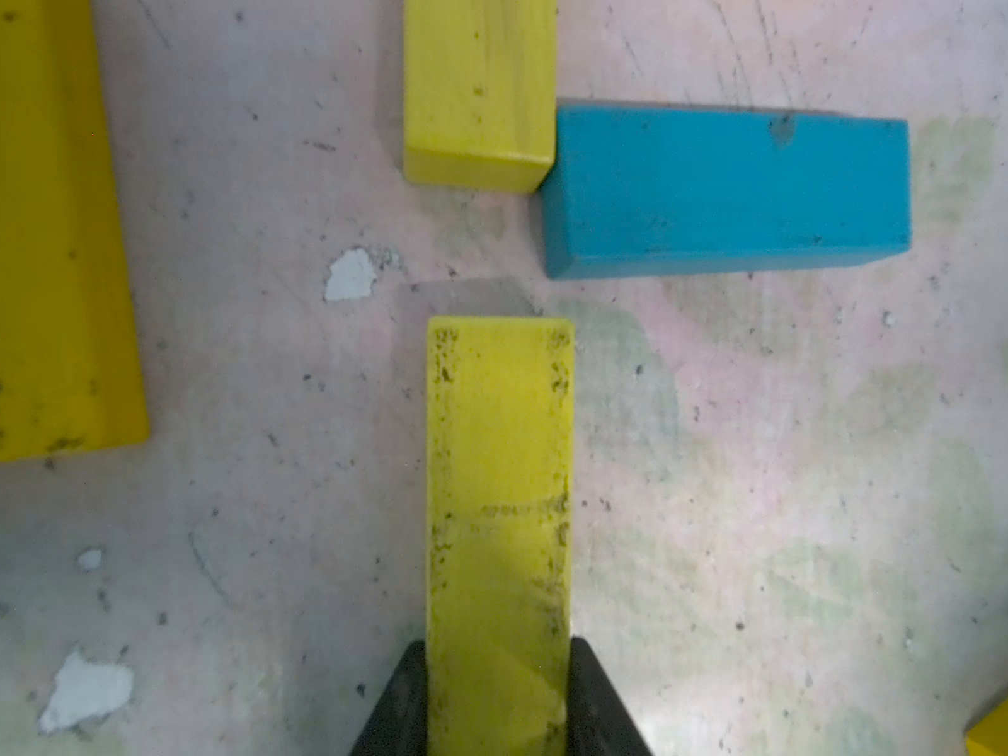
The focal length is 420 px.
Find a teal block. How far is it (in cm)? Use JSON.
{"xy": [676, 190], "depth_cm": 8.8}
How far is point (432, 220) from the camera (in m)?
0.091
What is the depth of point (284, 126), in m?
0.085
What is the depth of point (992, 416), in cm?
12.9
